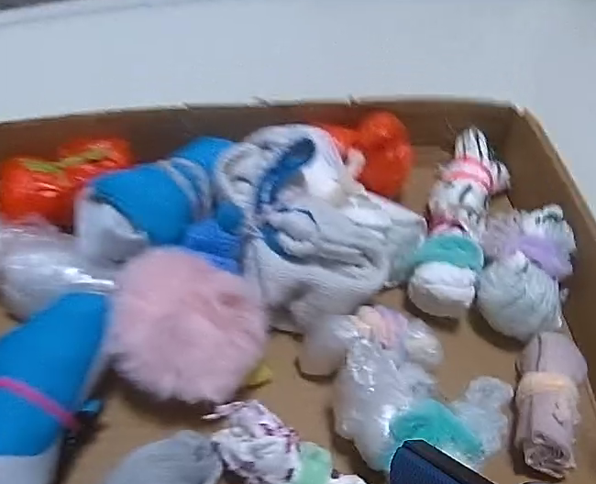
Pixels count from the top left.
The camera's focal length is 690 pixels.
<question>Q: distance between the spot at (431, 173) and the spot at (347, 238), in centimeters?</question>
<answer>11 cm</answer>
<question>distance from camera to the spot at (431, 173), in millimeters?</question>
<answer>380 mm</answer>
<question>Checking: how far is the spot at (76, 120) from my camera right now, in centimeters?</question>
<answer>32 cm</answer>
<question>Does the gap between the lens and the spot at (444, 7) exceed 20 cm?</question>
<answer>yes</answer>
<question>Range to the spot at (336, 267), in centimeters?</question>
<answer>29 cm</answer>
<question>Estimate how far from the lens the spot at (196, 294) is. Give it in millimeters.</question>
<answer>255 mm</answer>
